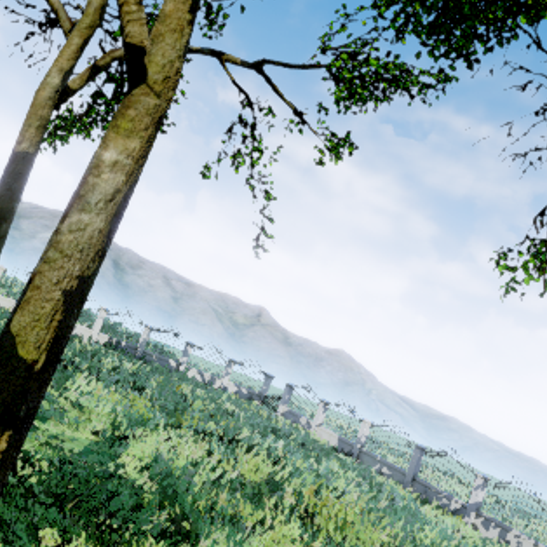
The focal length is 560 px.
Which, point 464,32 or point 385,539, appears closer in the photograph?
point 464,32

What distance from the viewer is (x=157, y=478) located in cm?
1139

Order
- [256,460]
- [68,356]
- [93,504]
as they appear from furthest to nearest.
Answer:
1. [68,356]
2. [256,460]
3. [93,504]

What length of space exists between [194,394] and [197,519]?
1681 centimetres

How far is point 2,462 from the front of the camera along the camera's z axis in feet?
19.0

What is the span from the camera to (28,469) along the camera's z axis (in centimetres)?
966

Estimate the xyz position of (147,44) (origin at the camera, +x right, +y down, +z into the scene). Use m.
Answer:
(-1.72, -3.10, 7.02)

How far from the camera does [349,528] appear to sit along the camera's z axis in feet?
45.3

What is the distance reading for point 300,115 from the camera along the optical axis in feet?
87.6

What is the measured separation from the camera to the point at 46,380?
6132 mm

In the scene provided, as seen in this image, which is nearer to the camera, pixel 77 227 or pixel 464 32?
pixel 77 227

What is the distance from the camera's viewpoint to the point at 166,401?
20605 millimetres

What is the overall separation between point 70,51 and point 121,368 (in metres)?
12.8

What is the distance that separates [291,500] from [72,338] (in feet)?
59.3

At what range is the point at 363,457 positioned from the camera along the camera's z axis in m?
30.3

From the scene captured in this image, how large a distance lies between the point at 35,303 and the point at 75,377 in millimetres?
13519

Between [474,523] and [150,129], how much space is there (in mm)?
23714

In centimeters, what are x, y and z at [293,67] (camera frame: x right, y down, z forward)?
(82, -964, 2507)

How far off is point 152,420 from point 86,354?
31.8 feet

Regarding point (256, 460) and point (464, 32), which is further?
point (256, 460)

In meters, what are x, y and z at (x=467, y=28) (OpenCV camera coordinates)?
(3.59, -4.66, 10.50)

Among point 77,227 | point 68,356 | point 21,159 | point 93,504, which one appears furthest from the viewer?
point 68,356

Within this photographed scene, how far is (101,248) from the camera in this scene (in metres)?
6.49
